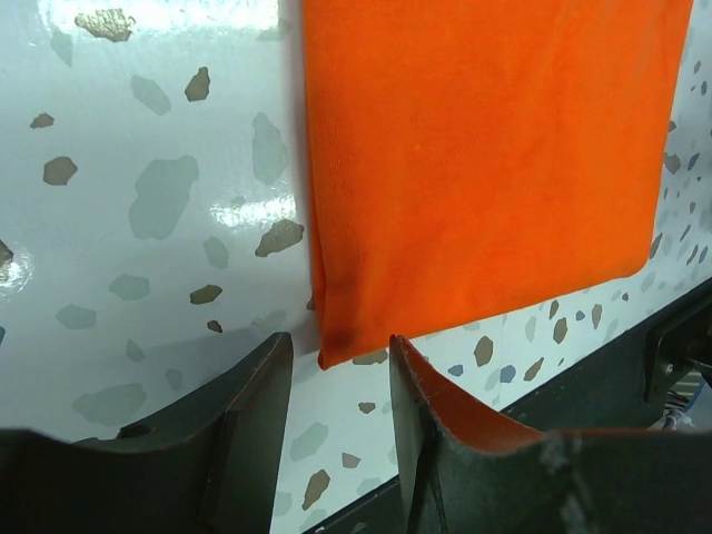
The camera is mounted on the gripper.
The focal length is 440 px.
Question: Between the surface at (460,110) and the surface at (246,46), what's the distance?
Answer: 3.2in

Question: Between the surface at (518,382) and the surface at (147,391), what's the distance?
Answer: 8.2in

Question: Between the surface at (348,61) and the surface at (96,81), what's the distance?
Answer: 2.8in

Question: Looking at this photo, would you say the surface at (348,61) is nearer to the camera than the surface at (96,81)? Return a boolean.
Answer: false

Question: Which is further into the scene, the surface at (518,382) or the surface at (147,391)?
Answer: the surface at (518,382)

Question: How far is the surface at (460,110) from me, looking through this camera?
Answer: 6.6in

